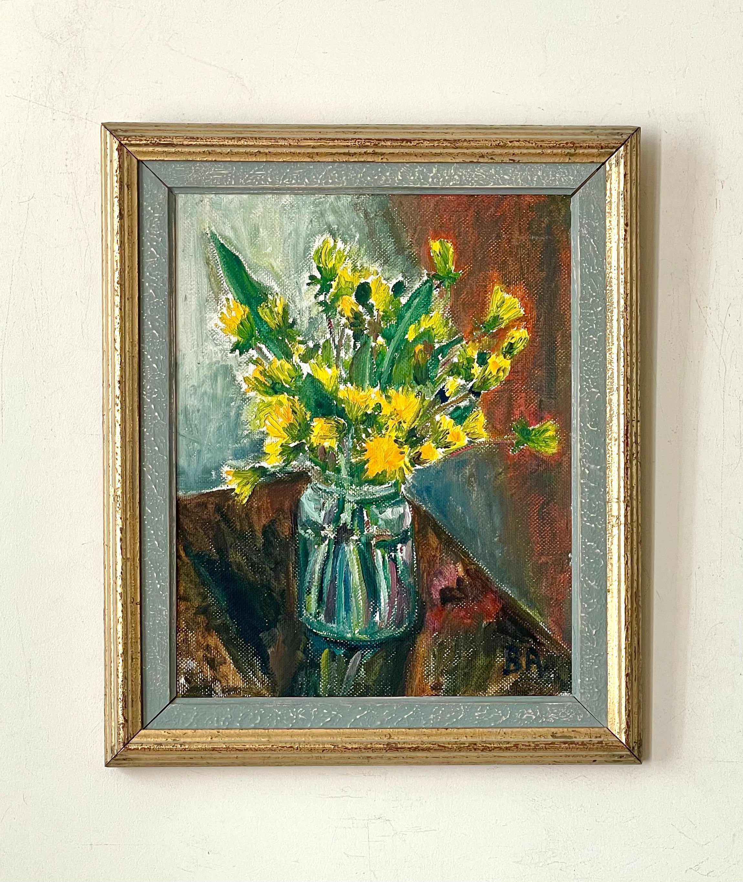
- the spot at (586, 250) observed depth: 0.84 meters
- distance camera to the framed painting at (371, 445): 0.83 meters
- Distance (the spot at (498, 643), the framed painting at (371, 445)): 0.17 meters
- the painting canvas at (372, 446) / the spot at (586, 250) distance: 0.21 meters
